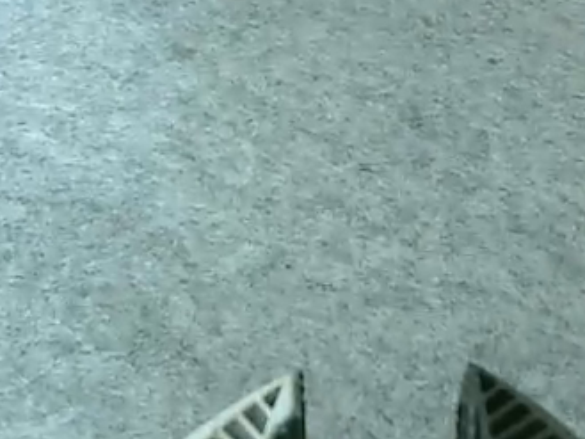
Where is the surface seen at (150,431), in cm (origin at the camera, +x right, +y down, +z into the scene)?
(-3.7, 5.5, 21.1)

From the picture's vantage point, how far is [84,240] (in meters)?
0.251

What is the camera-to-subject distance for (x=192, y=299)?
241 millimetres

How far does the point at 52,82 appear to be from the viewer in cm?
29.8

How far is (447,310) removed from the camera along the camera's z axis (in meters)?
0.252

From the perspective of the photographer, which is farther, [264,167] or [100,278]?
[264,167]

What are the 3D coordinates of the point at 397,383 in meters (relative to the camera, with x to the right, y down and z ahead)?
(0.030, 0.048, 0.230)

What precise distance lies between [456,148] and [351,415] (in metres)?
0.130

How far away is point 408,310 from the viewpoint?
0.250 meters

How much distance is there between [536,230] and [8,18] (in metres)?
0.212

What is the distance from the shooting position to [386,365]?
9.21 inches

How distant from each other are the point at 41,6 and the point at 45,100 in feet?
0.184

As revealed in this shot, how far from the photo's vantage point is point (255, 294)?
24.6 cm

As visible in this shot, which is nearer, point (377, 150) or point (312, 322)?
point (312, 322)

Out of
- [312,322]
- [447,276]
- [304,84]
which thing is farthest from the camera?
[304,84]

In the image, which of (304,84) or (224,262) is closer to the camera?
(224,262)

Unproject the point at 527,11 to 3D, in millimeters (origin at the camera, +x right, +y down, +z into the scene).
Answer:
(115, -102, 389)

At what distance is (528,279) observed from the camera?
0.266 metres

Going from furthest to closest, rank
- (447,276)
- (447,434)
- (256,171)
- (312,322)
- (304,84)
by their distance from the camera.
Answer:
(304,84) → (256,171) → (447,276) → (312,322) → (447,434)

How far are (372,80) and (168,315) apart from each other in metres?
0.144

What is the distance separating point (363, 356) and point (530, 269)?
0.243 ft

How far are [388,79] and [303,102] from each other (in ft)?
0.140

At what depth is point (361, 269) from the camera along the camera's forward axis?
0.259 m
